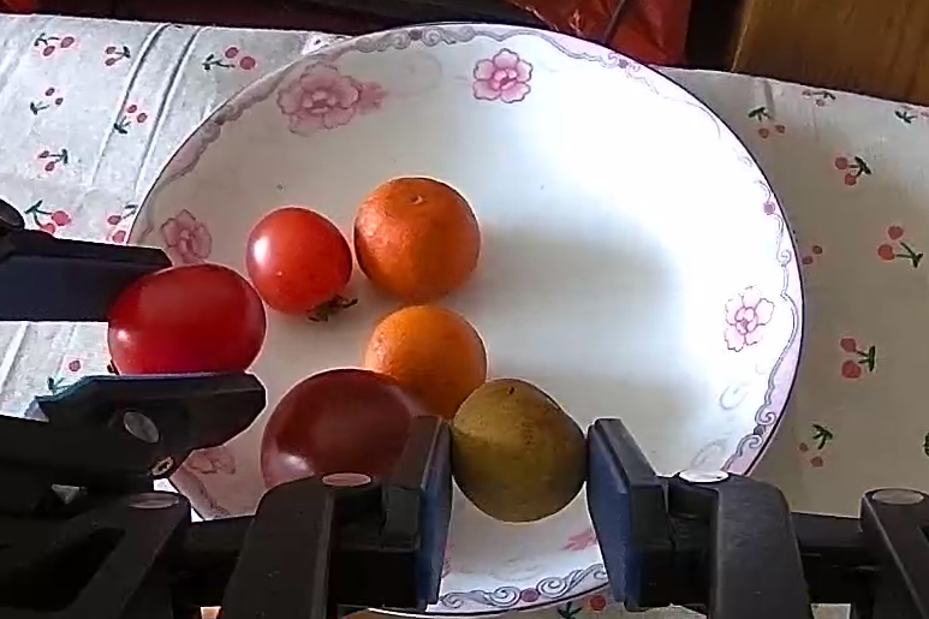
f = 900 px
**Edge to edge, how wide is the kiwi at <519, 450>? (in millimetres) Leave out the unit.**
25

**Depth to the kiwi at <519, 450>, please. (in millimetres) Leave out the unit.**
146

